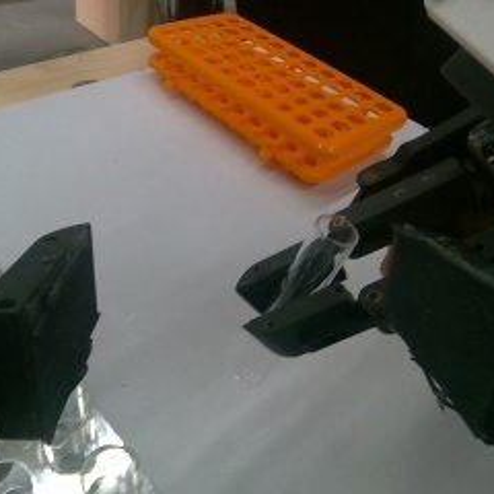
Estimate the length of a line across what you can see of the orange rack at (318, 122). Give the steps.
Real size ≈ 24.7 cm
Opposite edges: (150, 30), (369, 153)
Apparent size = √((369 - 150)² + (153 - 30)²) = 251 px
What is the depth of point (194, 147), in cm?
40.4
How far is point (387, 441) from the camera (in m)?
0.24
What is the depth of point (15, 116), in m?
0.40
